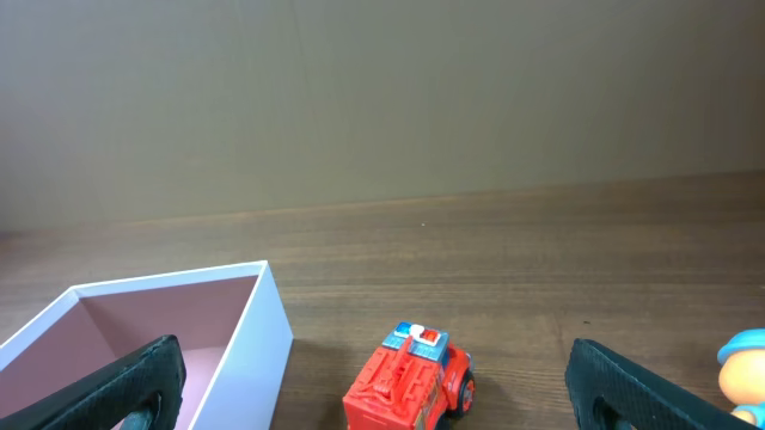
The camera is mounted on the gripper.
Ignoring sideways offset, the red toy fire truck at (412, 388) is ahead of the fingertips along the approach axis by 9.3 cm.
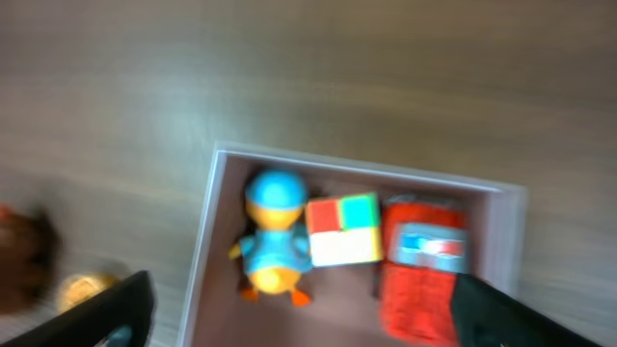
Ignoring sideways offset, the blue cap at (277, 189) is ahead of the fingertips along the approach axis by 16.4 cm.
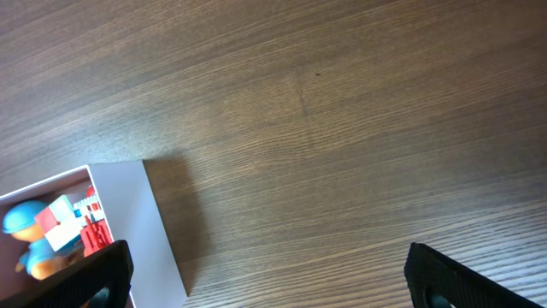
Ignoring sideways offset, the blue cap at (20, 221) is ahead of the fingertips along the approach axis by 19.2 cm.
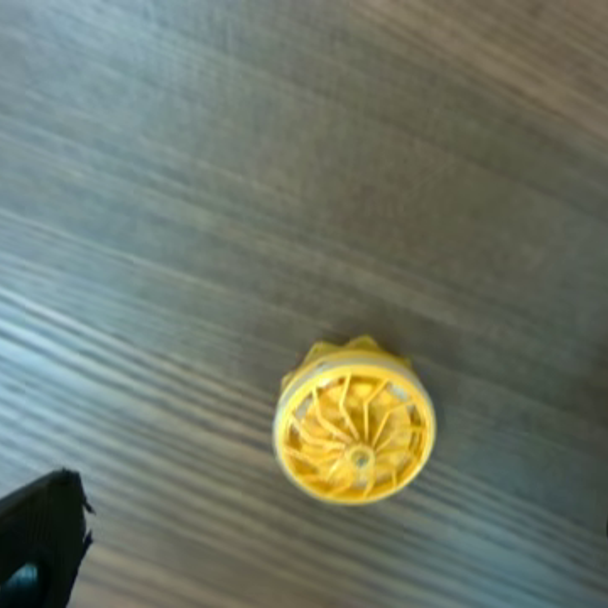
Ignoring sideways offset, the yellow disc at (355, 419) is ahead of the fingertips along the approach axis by 6.6 cm.
